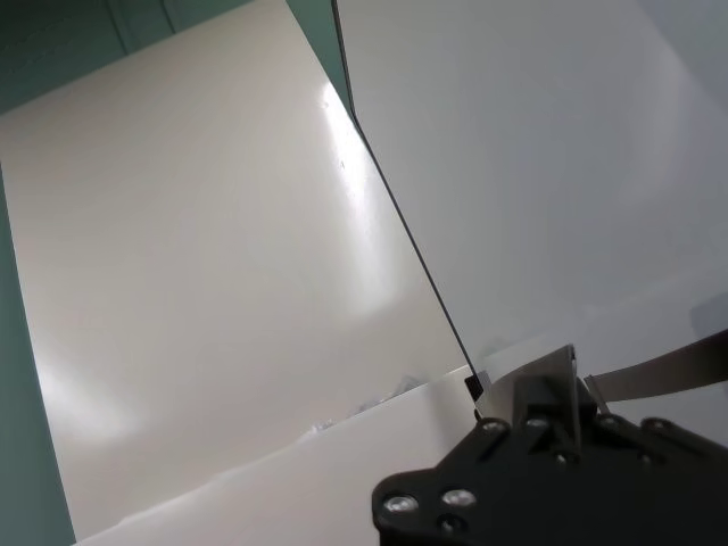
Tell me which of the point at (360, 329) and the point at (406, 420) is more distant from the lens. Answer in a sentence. As for the point at (360, 329) and the point at (406, 420), the farther away is the point at (360, 329).
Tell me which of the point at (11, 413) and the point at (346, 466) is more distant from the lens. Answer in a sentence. As for the point at (11, 413) and the point at (346, 466), the farther away is the point at (11, 413).
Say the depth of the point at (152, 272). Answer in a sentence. Seen from the camera, the point at (152, 272) lies at a depth of 1.46 meters.
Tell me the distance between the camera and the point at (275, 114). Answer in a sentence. The distance between the lens and the point at (275, 114) is 1.57 meters.
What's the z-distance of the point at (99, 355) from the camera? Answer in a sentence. In this image, the depth of the point at (99, 355) is roughly 1.41 meters.
